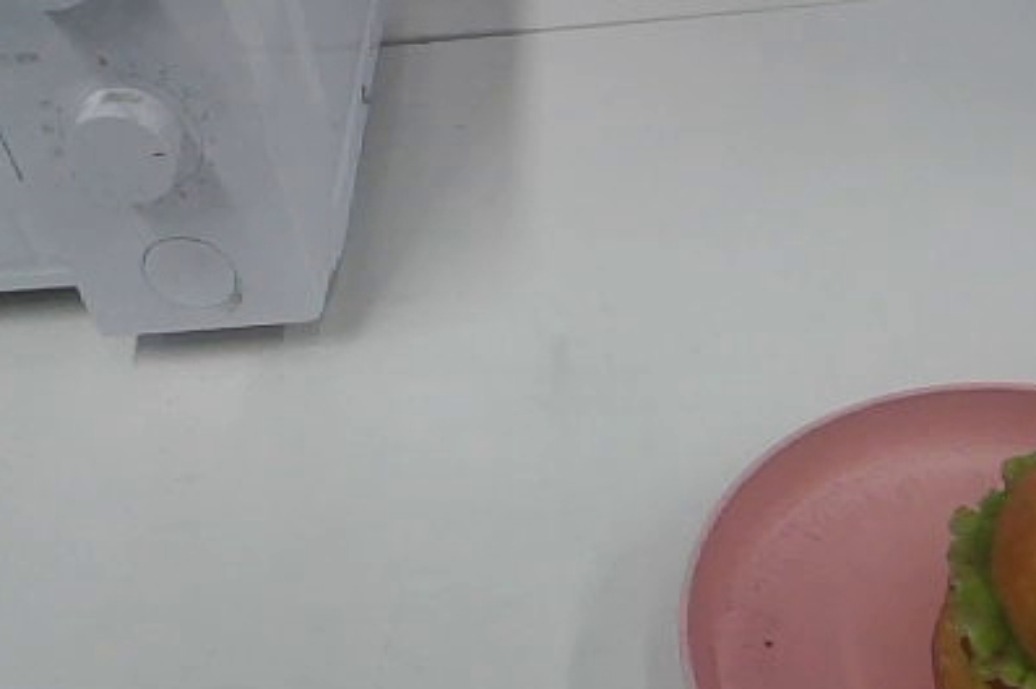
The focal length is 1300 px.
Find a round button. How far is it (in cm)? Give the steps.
Pixel: (188, 269)
Endpoints: (144, 273), (235, 273)
Size in the image = 235 - 144 = 91 px
Physical size ~ 3.5 cm
Depth = focal length * physical size / size in the image = 1300 * 3.5 / 91 = 50.0 cm
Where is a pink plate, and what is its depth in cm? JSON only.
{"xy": [813, 594], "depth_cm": 43.1}
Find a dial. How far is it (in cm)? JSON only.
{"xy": [131, 149], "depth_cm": 44.9}
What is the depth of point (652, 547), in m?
0.458
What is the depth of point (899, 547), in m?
0.442
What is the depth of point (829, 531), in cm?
44.6
